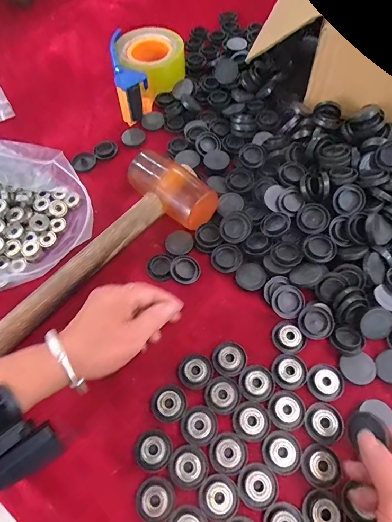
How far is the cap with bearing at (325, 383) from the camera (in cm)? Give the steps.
Edges: (306, 383), (344, 383)
True size ≈ 3.6 cm
Apparent size = 344 - 306 = 38 px
Focal length ≈ 360 px
Distance = focal length * true size / apparent size = 360 * 3.6 / 38 = 34.1 cm
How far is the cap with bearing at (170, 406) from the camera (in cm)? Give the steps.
Edges: (169, 385), (168, 422)
True size ≈ 3.5 cm
Apparent size = sqrt((169 - 168)^2 + (422 - 385)^2) = 37 px
Distance = focal length * true size / apparent size = 360 * 3.5 / 37 = 34.1 cm
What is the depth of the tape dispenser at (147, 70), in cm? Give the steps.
Edges: (137, 28), (137, 122)
True size ≈ 13.9 cm
Apparent size = 122 - 28 = 94 px
Distance = focal length * true size / apparent size = 360 * 13.9 / 94 = 53.2 cm
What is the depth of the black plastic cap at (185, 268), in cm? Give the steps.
Edges: (170, 270), (200, 270)
True size ≈ 3.4 cm
Apparent size = 200 - 170 = 30 px
Distance = focal length * true size / apparent size = 360 * 3.4 / 30 = 40.8 cm
